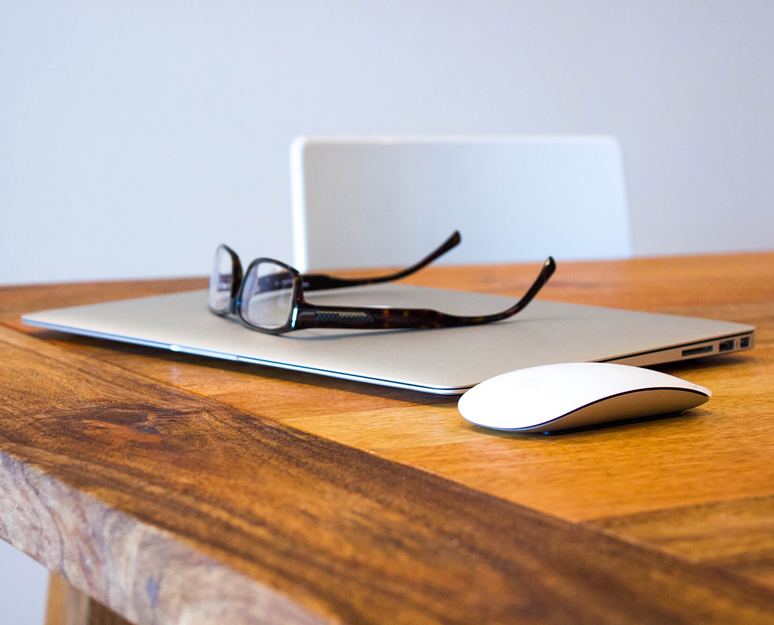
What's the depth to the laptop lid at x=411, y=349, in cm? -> 57.6 centimetres
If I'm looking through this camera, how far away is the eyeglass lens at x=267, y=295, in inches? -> 24.7 inches
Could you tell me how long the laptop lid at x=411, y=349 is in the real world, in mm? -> 361 millimetres
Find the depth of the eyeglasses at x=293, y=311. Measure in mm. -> 598 millimetres
